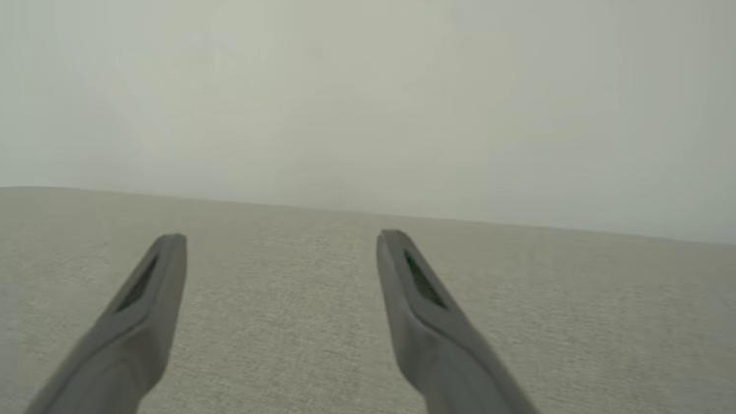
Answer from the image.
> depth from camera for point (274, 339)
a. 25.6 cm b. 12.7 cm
a. 25.6 cm
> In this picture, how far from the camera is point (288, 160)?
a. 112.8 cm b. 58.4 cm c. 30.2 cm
b. 58.4 cm
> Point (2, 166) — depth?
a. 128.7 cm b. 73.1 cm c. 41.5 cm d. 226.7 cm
b. 73.1 cm
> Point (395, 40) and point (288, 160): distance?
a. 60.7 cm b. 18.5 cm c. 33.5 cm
b. 18.5 cm
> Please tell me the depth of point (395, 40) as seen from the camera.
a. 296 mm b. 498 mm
b. 498 mm
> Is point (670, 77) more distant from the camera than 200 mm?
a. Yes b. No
a. Yes
